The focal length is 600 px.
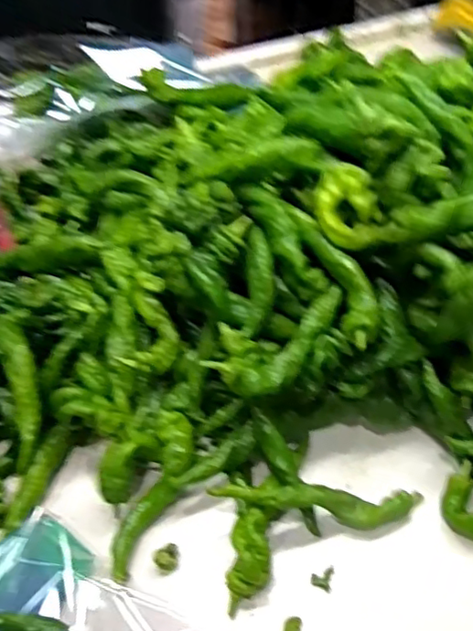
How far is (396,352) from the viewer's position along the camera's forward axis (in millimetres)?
601

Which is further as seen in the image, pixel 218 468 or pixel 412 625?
pixel 218 468

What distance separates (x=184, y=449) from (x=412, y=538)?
25.3cm

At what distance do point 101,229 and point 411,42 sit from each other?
84.5cm

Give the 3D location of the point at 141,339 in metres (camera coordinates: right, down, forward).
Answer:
(-0.103, 0.037, 0.740)

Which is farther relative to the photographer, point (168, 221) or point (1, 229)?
point (1, 229)

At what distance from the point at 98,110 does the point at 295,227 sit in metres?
0.557

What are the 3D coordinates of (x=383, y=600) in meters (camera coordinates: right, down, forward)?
(0.137, 0.268, 0.510)

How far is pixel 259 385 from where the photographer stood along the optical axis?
23.23 inches

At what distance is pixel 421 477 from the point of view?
606 mm

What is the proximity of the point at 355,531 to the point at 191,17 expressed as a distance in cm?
138.0

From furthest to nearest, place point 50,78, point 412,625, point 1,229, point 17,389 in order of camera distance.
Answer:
point 50,78
point 1,229
point 17,389
point 412,625

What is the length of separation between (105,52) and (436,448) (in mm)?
905

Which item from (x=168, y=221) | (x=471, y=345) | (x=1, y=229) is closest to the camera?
(x=471, y=345)

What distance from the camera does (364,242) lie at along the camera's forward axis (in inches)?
24.80

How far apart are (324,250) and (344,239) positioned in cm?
2.3

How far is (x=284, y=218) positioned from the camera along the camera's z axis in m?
0.676

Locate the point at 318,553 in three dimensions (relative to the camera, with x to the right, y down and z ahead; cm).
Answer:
(8.0, 23.7, 56.0)

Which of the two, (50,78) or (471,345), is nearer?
(471,345)

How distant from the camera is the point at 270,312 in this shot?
2.181ft

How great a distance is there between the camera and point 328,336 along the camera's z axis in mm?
611

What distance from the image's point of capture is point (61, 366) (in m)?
0.702

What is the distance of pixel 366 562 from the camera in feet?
1.776
